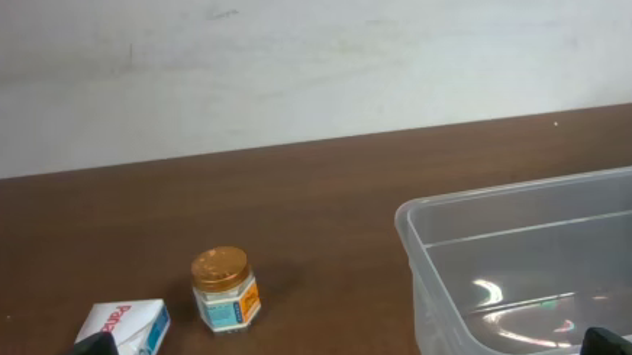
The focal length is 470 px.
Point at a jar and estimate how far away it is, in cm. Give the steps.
Location: (225, 289)
Edge pixels: (214, 248), (235, 329)
Size in pixels = sqrt((235 - 214)^2 + (329 - 248)^2) = 84 px
Physical size ≈ 5.9 cm
Distance = focal length * physical size / size in pixels = 470 * 5.9 / 84 = 33.0 cm
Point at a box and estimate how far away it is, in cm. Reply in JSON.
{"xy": [557, 255], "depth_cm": 32.2}
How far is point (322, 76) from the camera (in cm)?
59.5
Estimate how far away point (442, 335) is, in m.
0.217
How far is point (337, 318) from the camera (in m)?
0.342
